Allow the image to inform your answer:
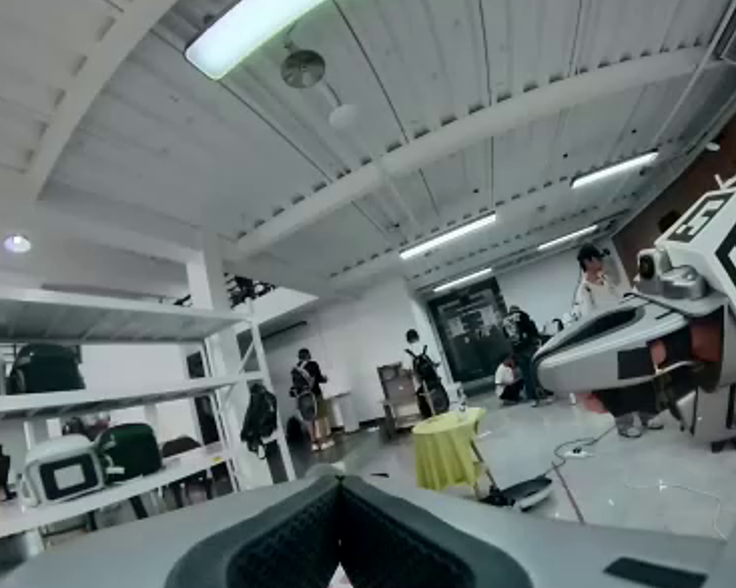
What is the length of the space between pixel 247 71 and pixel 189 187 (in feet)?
3.397

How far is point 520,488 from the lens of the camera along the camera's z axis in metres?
1.836

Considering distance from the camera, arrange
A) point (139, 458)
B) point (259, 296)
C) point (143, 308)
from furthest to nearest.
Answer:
point (259, 296) > point (143, 308) > point (139, 458)

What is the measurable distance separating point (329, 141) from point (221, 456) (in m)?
2.235

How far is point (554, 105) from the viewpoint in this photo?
6.861 ft

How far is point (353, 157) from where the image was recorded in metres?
2.422

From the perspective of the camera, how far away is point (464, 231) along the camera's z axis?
3704mm

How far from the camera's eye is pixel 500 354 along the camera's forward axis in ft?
20.377

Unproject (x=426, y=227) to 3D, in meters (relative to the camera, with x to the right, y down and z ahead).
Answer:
(0.821, -0.937, 4.258)

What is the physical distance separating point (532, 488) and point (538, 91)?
118.17 inches

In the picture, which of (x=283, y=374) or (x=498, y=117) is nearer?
(x=498, y=117)

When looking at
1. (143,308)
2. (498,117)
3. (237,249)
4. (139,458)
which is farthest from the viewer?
(237,249)

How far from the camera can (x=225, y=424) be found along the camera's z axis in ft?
6.911

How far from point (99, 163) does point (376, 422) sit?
5.366 meters

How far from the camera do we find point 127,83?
1144 mm

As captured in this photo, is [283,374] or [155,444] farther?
[283,374]

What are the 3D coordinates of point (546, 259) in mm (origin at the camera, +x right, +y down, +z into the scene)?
(3741, -766, 5993)

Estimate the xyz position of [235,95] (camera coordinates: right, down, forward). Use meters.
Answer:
(-0.737, -1.178, 1.522)

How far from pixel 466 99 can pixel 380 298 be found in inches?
152.91

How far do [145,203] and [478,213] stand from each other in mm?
4052

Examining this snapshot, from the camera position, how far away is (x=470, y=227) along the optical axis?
365.3 cm

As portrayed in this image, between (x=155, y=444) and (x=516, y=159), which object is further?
(x=516, y=159)

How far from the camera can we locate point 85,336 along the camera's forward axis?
135.3cm
